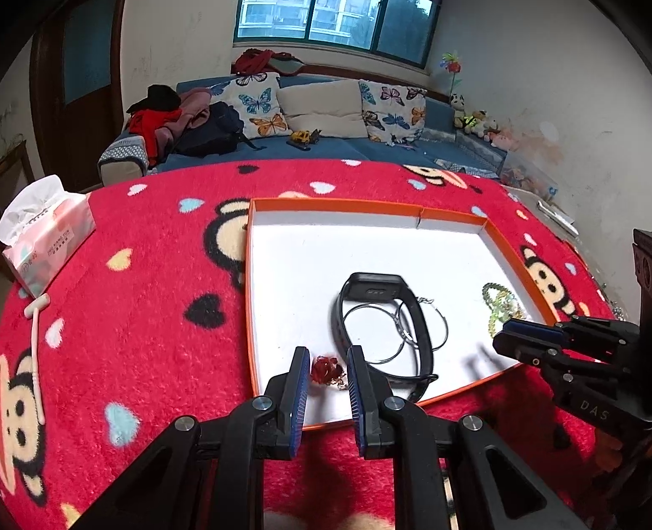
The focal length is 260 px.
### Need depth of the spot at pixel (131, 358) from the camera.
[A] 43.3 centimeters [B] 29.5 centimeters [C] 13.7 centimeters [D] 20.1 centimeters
[C] 13.7 centimeters

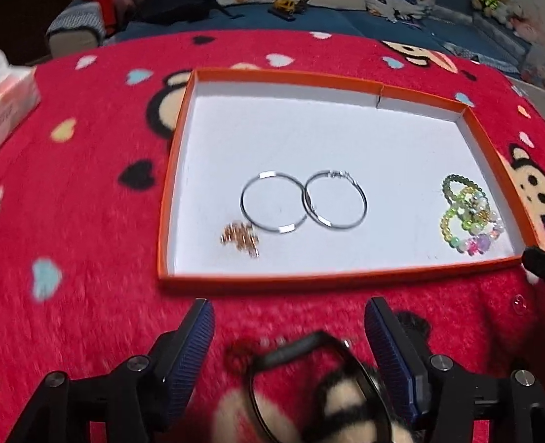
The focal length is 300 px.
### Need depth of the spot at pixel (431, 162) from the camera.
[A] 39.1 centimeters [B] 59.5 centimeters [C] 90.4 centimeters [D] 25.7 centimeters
[D] 25.7 centimeters

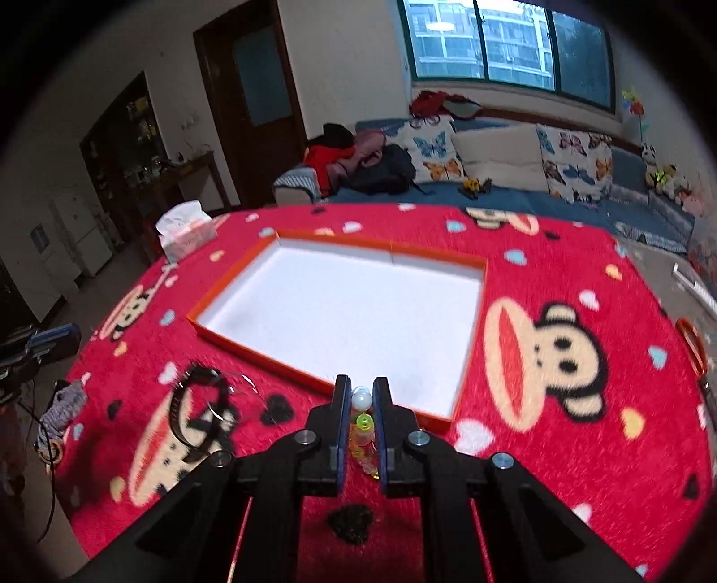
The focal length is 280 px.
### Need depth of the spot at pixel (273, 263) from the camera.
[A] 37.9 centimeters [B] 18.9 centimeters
[A] 37.9 centimeters

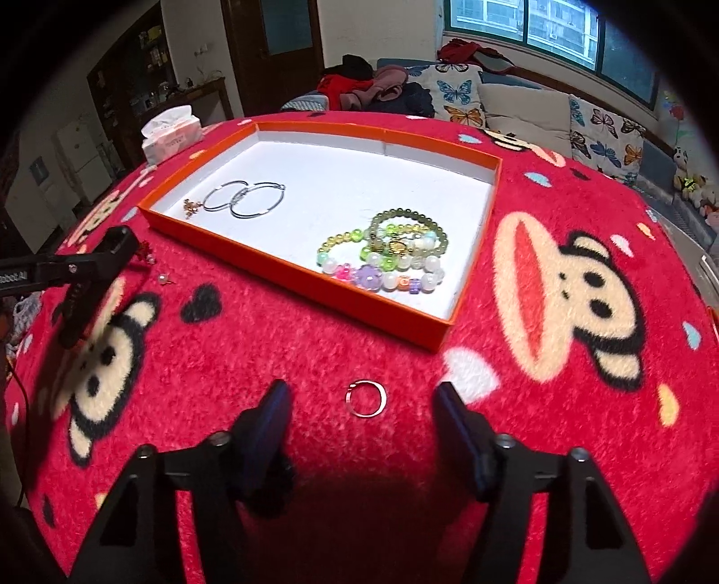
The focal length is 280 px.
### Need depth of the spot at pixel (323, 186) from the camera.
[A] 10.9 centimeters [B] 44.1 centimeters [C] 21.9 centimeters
[C] 21.9 centimeters

